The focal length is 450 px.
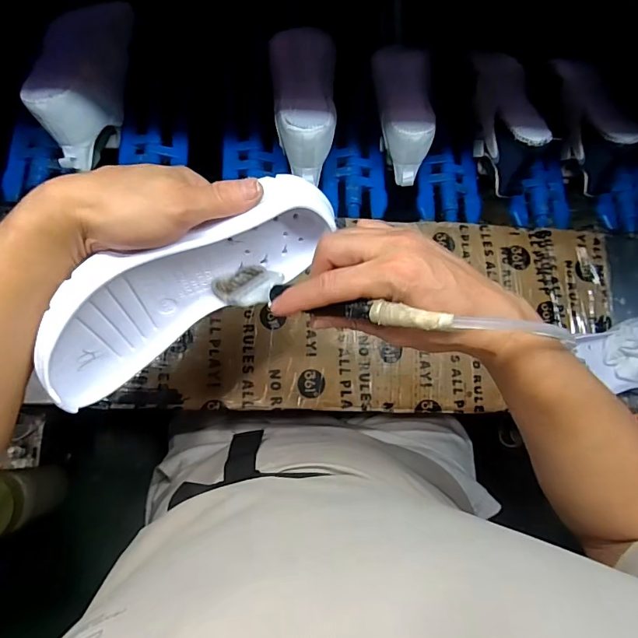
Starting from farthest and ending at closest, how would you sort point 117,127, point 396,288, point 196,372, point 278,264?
point 117,127, point 196,372, point 278,264, point 396,288

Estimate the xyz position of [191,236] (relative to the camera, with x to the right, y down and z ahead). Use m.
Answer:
(-0.088, -0.057, 0.308)

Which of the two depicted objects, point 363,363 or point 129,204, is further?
point 363,363

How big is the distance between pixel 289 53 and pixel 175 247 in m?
0.416

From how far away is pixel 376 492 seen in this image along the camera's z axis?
12.34 inches

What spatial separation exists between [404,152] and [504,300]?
0.345 m

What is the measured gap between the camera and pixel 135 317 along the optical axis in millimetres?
329

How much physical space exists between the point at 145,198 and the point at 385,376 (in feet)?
1.191

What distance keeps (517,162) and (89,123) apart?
0.542 m

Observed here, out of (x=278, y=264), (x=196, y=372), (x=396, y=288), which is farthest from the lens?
(x=196, y=372)

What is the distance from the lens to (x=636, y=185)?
2.284ft

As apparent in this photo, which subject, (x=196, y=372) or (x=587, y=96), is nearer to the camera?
(x=196, y=372)

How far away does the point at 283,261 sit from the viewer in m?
0.367

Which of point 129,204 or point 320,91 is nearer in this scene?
point 129,204

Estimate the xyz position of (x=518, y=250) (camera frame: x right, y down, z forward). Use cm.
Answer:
(26.8, -9.1, 59.8)

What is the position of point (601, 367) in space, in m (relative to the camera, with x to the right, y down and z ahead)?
(0.348, 0.060, 0.551)

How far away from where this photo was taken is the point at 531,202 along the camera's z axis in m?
0.655

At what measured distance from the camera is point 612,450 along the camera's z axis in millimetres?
302

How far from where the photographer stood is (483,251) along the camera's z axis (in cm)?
59.0

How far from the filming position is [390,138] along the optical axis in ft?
1.893

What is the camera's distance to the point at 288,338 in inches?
21.21

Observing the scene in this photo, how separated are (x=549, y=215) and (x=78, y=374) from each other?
63.6 cm

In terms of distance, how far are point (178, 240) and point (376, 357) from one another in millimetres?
313
